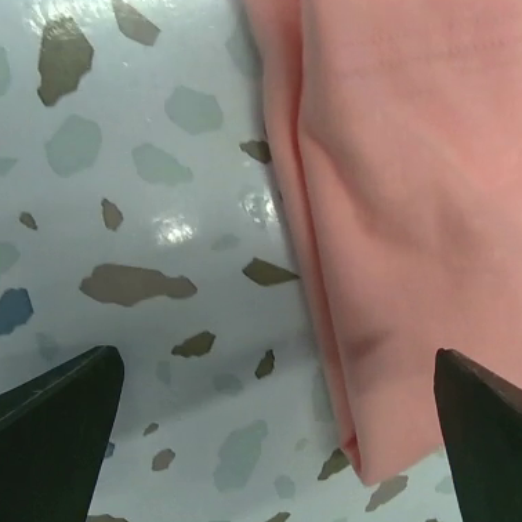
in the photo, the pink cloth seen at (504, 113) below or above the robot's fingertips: above
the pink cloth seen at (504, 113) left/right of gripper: right
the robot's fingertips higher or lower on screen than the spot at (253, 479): higher
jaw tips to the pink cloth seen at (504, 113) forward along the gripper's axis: 0.063 m
